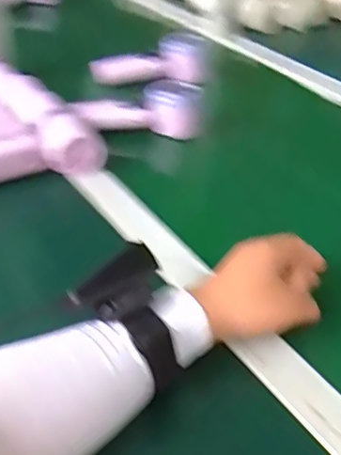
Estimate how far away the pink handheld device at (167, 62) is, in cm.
81.0
